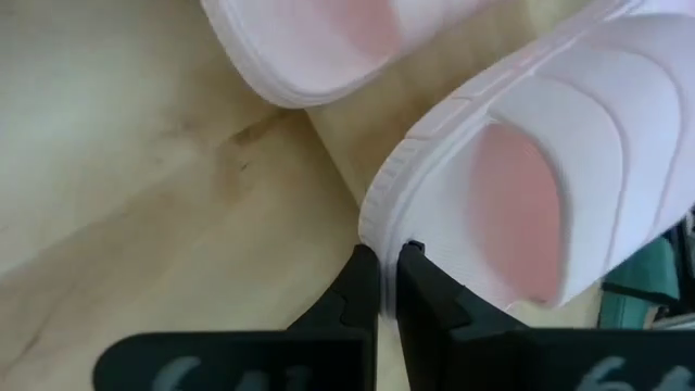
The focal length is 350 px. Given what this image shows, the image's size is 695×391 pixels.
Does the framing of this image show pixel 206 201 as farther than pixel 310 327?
Yes

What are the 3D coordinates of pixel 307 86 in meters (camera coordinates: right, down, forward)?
(-0.016, -0.043, 0.135)

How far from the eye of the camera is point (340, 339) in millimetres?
35

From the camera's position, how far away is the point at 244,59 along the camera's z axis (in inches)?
4.82

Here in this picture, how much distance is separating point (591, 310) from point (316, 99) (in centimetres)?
49.4

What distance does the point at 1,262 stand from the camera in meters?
0.134

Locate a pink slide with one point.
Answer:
[521, 186]

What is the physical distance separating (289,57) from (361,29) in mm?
33

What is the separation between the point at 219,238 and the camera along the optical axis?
182 millimetres

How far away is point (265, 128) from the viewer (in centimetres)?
19.3

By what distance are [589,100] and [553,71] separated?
1.5cm

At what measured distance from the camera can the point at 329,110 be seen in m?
0.163

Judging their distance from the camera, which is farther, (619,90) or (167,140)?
(167,140)

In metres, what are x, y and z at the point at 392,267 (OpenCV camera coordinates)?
(0.011, 0.018, 0.092)

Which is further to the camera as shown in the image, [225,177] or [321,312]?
[225,177]

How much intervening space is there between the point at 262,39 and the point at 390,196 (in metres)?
0.072

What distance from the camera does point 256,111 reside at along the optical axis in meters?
0.190

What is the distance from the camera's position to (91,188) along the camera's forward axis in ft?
0.485
